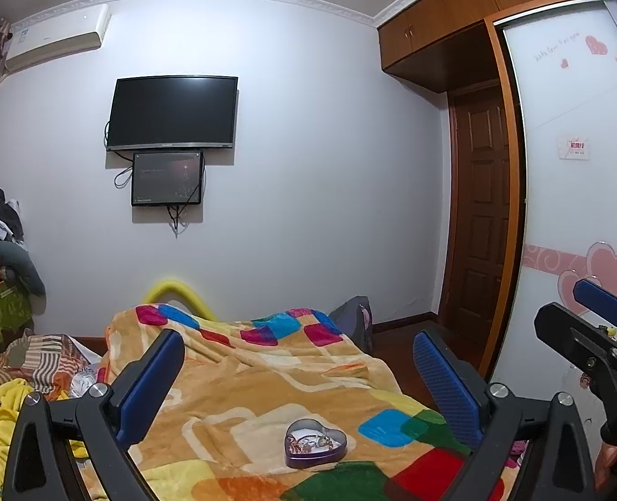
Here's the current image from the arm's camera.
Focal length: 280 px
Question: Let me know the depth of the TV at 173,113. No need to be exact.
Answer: 1211mm

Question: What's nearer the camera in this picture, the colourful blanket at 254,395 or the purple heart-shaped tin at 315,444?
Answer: the purple heart-shaped tin

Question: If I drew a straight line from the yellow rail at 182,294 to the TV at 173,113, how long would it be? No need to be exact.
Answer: 1002mm

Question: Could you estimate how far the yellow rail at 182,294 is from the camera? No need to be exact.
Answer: 1415mm

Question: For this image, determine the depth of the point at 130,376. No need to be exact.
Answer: 73mm

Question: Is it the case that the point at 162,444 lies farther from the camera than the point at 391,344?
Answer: nope

